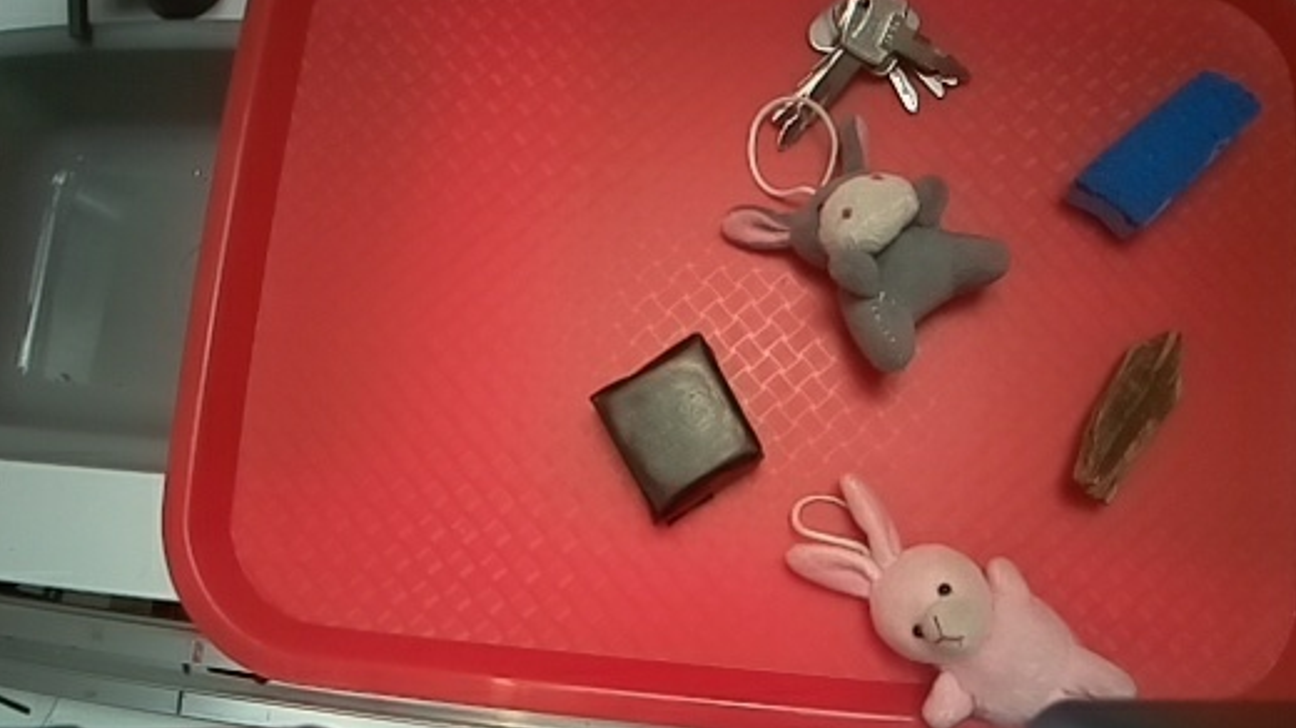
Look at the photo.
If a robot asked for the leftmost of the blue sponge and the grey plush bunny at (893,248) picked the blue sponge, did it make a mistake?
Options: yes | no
yes
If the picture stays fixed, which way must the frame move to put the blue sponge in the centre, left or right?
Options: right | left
right
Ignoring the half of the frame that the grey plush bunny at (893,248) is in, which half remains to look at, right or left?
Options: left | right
left
